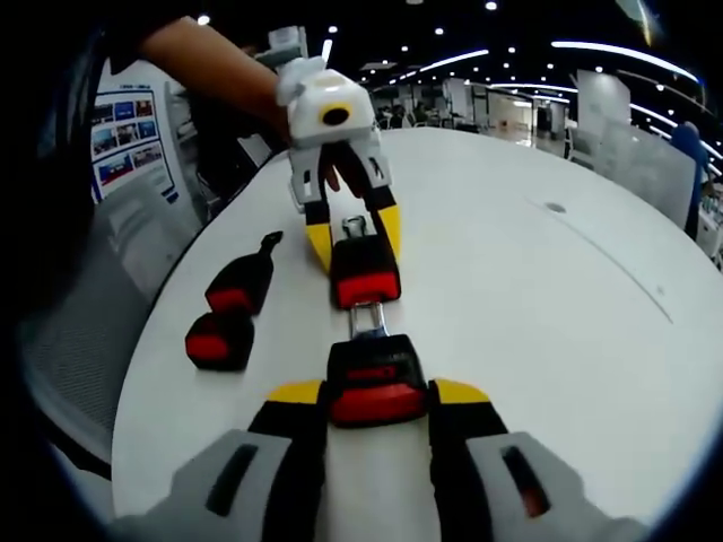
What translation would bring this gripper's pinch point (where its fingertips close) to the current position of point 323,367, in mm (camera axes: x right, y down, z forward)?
(-34, -4, 18)

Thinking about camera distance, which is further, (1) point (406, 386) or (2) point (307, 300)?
(2) point (307, 300)

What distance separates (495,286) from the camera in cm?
17.8

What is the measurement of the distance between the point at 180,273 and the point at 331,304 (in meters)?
0.264

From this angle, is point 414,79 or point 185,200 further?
point 414,79

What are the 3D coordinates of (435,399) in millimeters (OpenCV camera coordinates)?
(27, 51, 87)

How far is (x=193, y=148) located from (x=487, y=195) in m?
2.655

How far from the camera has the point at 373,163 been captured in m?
0.199

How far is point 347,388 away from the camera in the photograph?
0.343 ft

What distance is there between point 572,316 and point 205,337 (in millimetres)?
275

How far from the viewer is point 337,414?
0.099 m

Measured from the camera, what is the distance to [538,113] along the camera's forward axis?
357.0cm

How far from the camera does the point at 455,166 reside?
478 millimetres

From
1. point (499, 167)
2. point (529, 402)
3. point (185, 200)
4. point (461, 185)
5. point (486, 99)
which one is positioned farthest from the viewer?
point (486, 99)

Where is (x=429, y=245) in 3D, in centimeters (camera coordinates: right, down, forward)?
(6.0, -3.2, 23.5)

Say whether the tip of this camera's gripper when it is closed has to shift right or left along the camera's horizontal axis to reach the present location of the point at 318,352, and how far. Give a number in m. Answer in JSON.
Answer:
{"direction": "left", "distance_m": 0.039}

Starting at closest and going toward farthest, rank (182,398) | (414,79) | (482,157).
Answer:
(182,398)
(482,157)
(414,79)

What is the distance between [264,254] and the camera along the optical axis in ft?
0.727

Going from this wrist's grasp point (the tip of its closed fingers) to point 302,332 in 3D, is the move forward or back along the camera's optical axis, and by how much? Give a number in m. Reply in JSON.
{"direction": "forward", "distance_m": 0.043}

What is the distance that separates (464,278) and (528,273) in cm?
6.4

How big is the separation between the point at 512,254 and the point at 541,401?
15.1 centimetres

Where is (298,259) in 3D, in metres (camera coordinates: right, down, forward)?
(-0.077, -0.019, 0.248)

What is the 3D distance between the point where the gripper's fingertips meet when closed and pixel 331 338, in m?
0.051

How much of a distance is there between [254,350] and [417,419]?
124 mm

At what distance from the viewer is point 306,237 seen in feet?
0.927

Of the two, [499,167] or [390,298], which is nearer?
[390,298]

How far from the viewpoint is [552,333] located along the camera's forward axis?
0.432 ft
